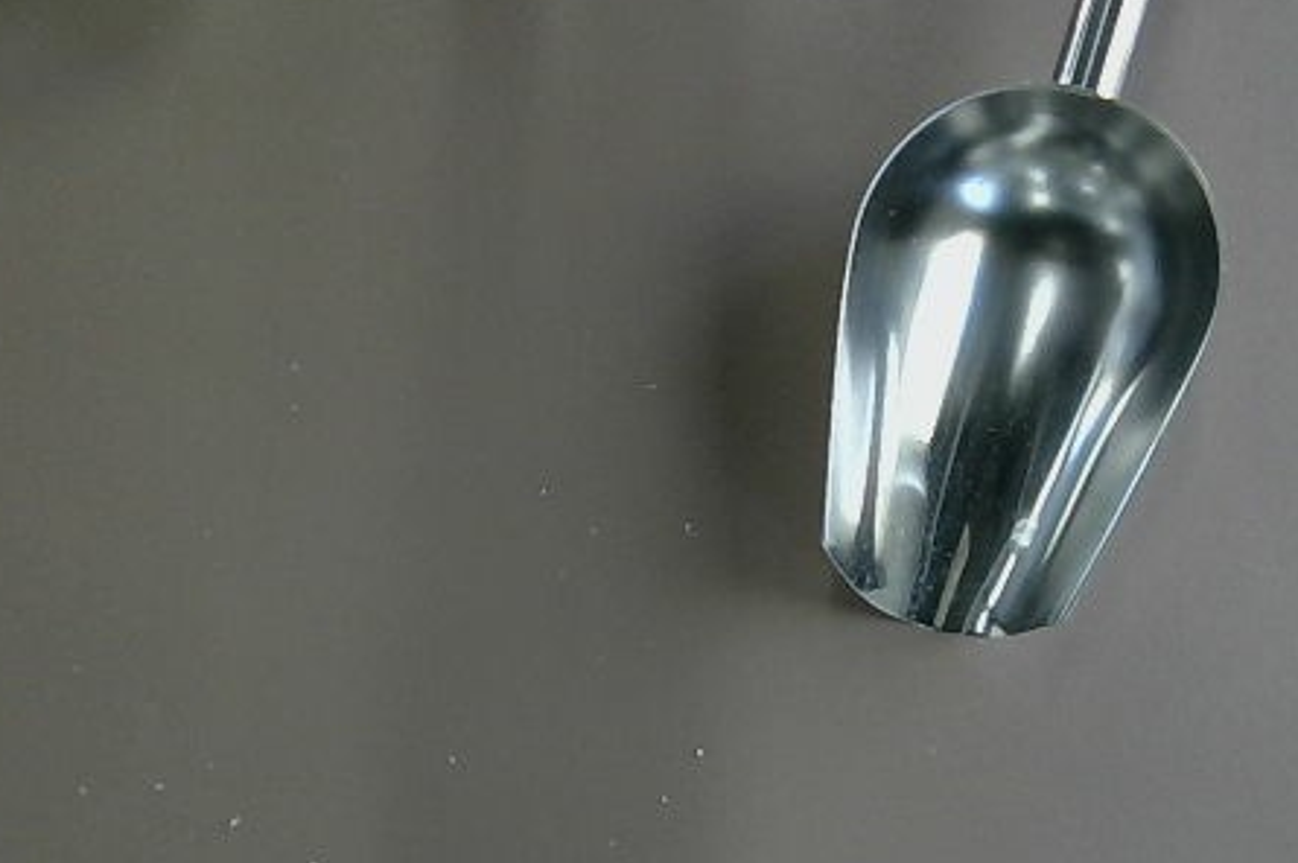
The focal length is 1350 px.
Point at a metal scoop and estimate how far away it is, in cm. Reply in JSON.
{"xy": [1034, 252], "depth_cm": 37.0}
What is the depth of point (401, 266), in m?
0.398
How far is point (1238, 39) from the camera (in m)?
0.396
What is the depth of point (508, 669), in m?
0.384
